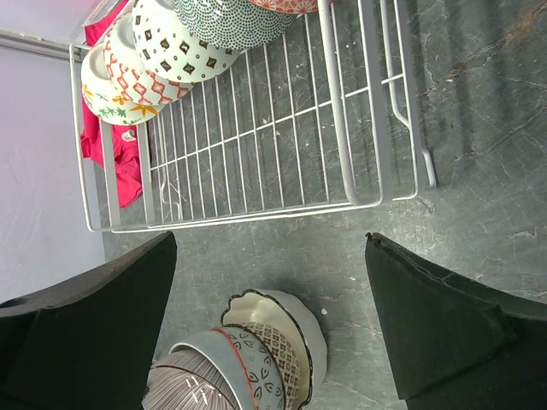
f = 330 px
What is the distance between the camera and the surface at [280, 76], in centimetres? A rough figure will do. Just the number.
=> 37
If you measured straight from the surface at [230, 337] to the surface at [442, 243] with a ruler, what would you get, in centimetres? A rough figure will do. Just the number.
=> 21
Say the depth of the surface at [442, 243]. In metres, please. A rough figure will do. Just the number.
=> 0.27
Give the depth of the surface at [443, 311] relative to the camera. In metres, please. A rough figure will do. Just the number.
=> 0.08
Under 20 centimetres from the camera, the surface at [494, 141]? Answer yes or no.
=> no
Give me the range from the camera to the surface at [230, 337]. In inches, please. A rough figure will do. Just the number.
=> 12
